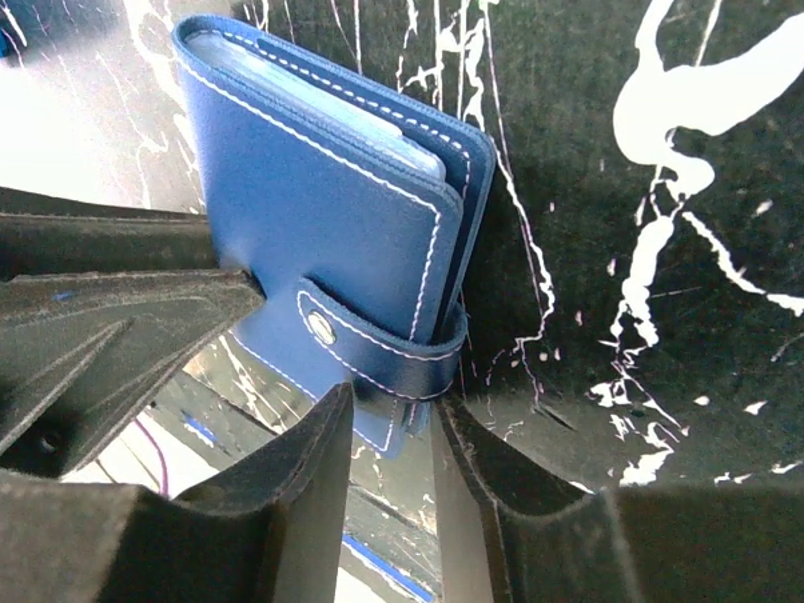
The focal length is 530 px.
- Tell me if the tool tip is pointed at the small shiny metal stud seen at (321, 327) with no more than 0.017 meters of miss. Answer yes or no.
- no
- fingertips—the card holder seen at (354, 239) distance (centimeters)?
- 5.9 centimeters
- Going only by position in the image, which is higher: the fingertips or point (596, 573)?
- the fingertips
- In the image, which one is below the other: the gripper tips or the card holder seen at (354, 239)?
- the gripper tips
